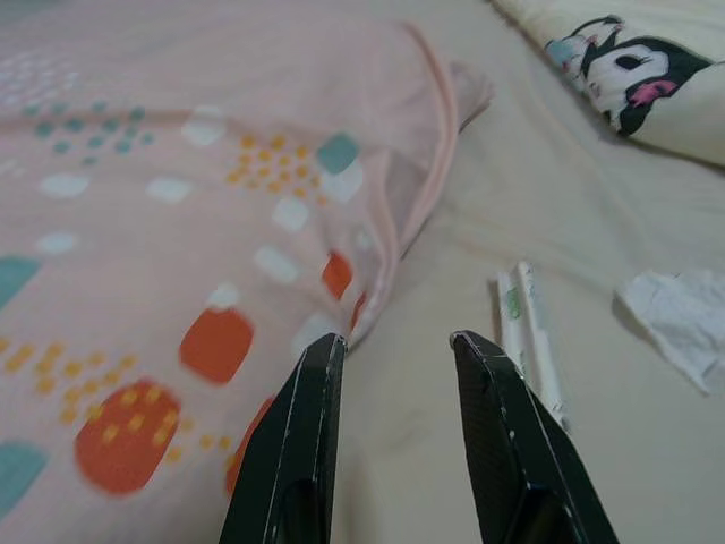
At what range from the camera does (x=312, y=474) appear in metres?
0.068

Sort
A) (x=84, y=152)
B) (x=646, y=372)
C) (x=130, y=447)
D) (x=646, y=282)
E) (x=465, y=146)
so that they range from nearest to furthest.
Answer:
(x=130, y=447) → (x=84, y=152) → (x=646, y=372) → (x=646, y=282) → (x=465, y=146)

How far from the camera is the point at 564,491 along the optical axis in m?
0.066

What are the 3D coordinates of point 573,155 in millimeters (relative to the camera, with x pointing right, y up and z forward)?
(200, 117, 448)

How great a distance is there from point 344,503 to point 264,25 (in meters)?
0.335

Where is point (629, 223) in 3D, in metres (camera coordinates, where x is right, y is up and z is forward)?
(0.220, 0.045, 0.388)

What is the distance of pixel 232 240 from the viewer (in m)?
0.217

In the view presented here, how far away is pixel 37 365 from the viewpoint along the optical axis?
160mm

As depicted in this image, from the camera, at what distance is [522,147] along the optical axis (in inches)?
17.97

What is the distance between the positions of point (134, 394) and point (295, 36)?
0.951 feet

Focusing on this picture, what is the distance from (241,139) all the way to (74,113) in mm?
86

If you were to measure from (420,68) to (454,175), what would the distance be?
0.325 ft

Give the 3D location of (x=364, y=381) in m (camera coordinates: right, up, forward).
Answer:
(-0.001, -0.067, 0.299)

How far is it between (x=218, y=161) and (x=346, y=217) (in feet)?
0.250

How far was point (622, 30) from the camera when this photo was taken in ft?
1.596

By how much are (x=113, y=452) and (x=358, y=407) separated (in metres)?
0.155

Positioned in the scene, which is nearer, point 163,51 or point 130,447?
point 130,447

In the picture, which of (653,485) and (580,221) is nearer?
(653,485)

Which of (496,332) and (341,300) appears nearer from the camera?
(341,300)

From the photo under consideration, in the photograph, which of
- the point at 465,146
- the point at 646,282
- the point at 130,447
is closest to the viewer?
the point at 130,447

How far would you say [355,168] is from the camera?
29.1 cm

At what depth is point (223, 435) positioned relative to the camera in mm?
182

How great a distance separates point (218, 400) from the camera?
18.3cm
